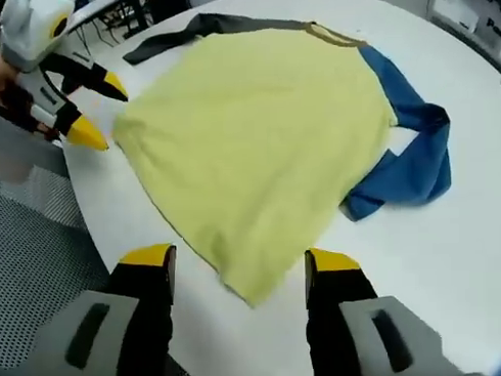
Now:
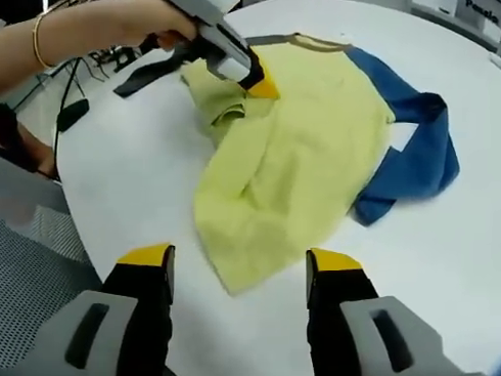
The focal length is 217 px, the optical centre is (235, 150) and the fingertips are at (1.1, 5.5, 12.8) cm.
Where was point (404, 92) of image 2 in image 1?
[410, 99]
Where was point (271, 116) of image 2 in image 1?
[278, 103]
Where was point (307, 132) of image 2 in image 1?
[311, 124]
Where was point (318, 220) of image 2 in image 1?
[311, 210]
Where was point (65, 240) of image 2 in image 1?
[63, 202]
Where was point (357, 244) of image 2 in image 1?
[347, 239]
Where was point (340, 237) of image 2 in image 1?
[333, 231]
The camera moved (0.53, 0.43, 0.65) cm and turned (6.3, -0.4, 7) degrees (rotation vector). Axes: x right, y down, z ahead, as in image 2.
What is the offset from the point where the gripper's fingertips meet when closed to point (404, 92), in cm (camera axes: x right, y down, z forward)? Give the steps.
In image 1: (410, 99)
Lens distortion: too large to triangulate
Estimated depth: about 21.9 cm
Right of the camera: about 22.7 cm
Down from the camera: about -7.8 cm
From the fingertips = (right, down, depth) - fingertips = (22.7, -7.8, 21.9) - (1.1, 5.5, 12.8) = (21.6, -13.3, 9.1) cm
Between the fingers? no
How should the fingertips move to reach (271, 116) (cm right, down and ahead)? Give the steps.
In image 1: (278, 103)
Lens distortion: small
Corrected for the turn = (278, 103) rotated by (-6.3, 0.4, -7) degrees = (274, 123)
Parallax in y = 123 - 116 = 7 px, too small to triangulate
Estimated depth: about 24.7 cm
Right of the camera: about 4.2 cm
Down from the camera: about -4.0 cm
From the fingertips = (right, down, depth) - fingertips = (4.2, -4.0, 24.7) - (1.1, 5.5, 12.8) = (3.1, -9.5, 11.9) cm
Between the fingers? no
